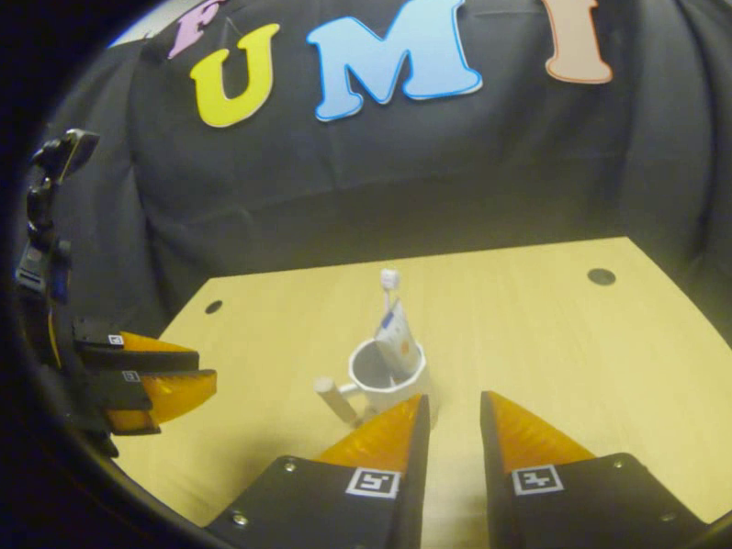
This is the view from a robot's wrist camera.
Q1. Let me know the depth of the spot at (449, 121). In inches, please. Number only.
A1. 22

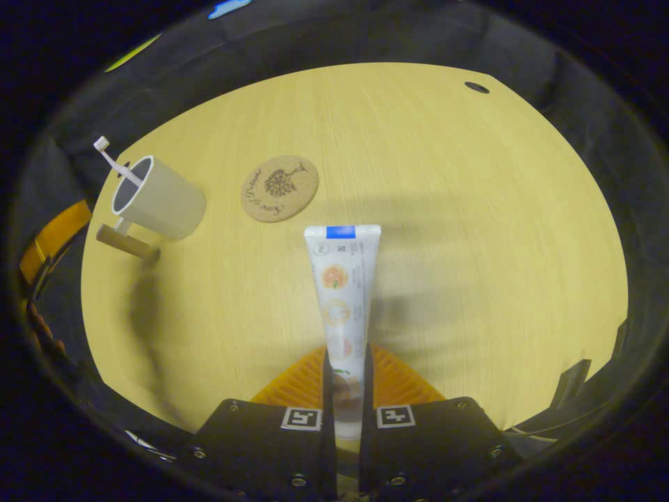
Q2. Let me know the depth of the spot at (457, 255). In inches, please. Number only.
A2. 7

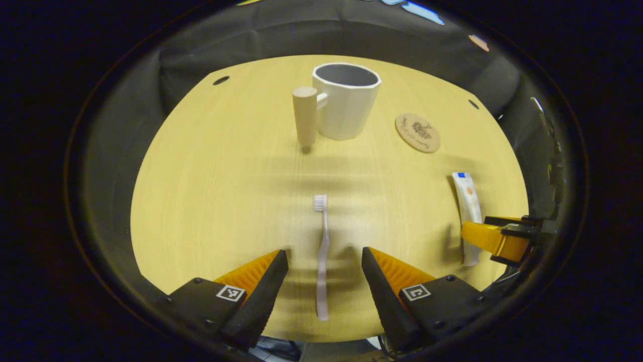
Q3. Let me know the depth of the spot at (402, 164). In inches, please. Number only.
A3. 9

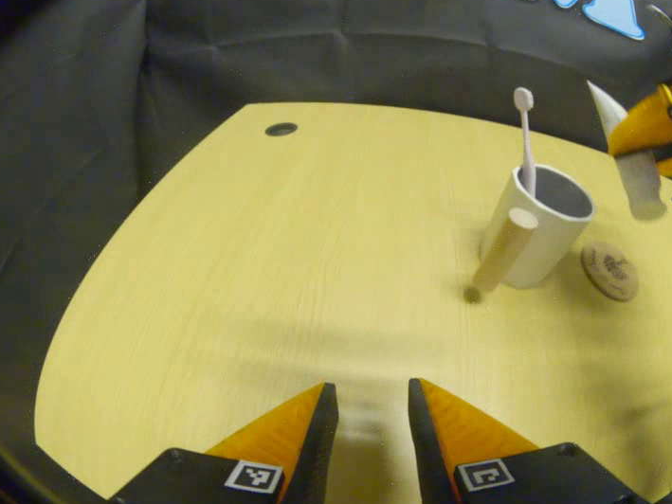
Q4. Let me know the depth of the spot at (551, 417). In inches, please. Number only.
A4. 6

